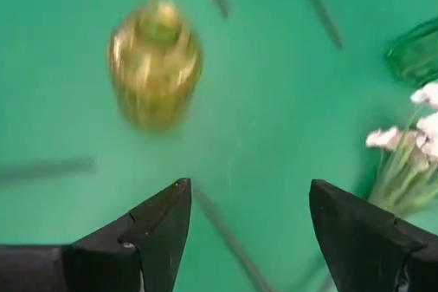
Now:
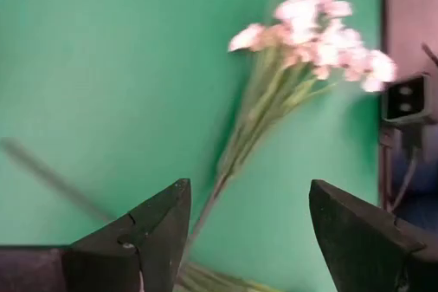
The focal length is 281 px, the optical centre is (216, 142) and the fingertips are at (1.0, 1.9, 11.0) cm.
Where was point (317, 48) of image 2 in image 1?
out of view
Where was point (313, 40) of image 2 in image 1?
out of view
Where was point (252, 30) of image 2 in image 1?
[390, 132]
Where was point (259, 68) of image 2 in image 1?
[393, 166]
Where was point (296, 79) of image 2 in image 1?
[426, 183]
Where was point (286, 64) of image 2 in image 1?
[419, 168]
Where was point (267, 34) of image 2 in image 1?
[404, 138]
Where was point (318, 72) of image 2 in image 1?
out of view
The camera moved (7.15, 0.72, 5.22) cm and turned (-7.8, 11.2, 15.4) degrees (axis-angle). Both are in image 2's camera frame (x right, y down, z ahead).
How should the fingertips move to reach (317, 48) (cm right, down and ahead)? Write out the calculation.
Same point in image 1: out of view, so can't triangulate
Estimated depth ≈ 24.9 cm
Right of the camera ≈ 9.0 cm
Down from the camera ≈ -8.5 cm
Offset = (right, down, depth) - fingertips = (9.0, -8.5, 24.9) - (1.0, 1.9, 11.0) = (8.0, -10.4, 13.9) cm
Between the fingers? no
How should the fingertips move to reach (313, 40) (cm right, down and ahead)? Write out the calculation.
Same point in image 1: out of view, so can't triangulate
Estimated depth ≈ 24.9 cm
Right of the camera ≈ 8.7 cm
Down from the camera ≈ -9.2 cm
Offset = (right, down, depth) - fingertips = (8.7, -9.2, 24.9) - (1.0, 1.9, 11.0) = (7.7, -11.1, 13.9) cm
Between the fingers? no
